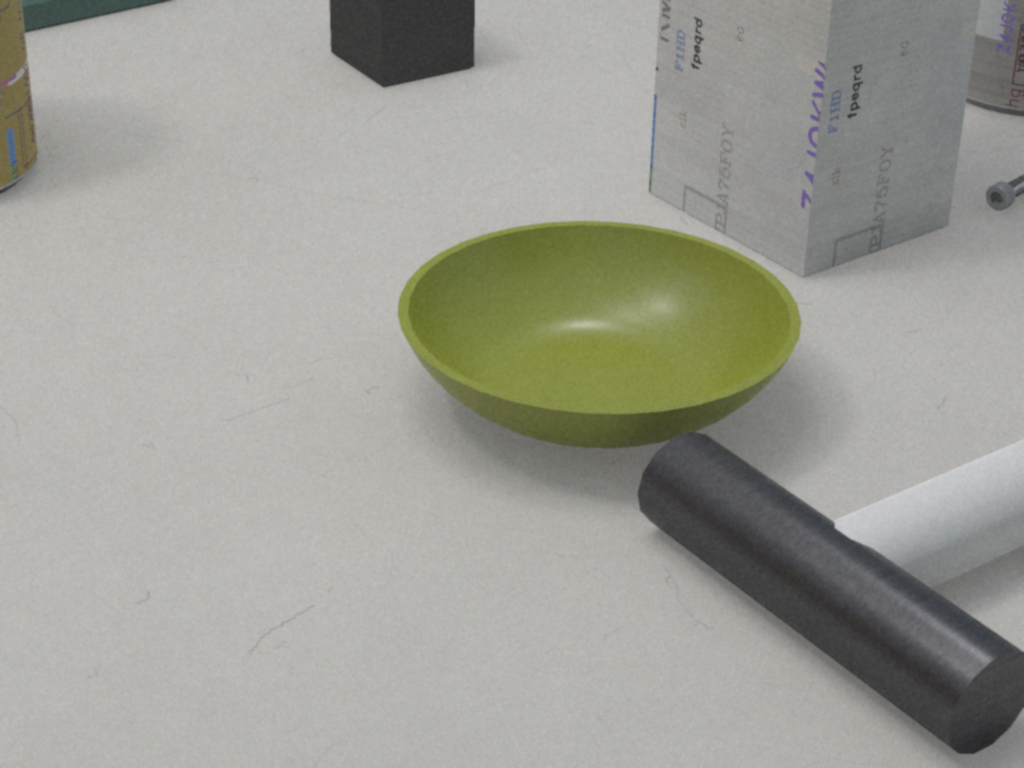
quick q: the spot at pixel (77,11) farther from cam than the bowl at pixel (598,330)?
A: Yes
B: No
A: Yes
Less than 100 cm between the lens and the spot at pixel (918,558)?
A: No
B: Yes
B: Yes
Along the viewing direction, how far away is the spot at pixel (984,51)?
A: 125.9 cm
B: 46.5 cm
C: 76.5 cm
C: 76.5 cm
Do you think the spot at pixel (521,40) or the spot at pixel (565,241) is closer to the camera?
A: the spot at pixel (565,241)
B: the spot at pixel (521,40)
A: the spot at pixel (565,241)
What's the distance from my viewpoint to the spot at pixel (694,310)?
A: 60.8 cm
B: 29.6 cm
A: 60.8 cm
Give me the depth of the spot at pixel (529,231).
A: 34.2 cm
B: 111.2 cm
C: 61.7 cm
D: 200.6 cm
C: 61.7 cm
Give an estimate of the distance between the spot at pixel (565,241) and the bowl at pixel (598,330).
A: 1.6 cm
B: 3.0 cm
B: 3.0 cm
